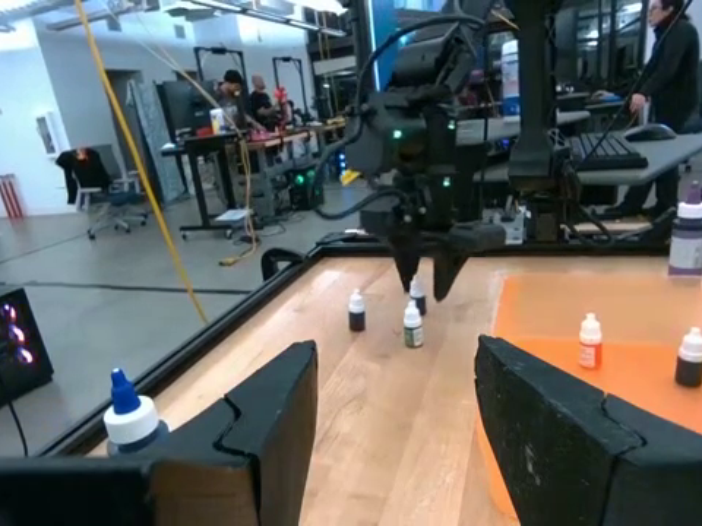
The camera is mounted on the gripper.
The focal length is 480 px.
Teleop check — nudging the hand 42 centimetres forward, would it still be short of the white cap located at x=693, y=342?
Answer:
no
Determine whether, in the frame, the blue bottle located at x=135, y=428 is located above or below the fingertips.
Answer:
below
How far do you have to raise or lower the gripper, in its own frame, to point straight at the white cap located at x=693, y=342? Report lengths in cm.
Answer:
12.5 centimetres down
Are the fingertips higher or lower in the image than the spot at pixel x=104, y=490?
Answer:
higher
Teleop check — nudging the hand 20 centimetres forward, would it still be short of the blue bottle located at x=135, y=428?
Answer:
no
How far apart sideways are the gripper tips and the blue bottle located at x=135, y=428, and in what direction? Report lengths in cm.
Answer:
13.3 centimetres to the left
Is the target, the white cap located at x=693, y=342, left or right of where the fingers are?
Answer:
right
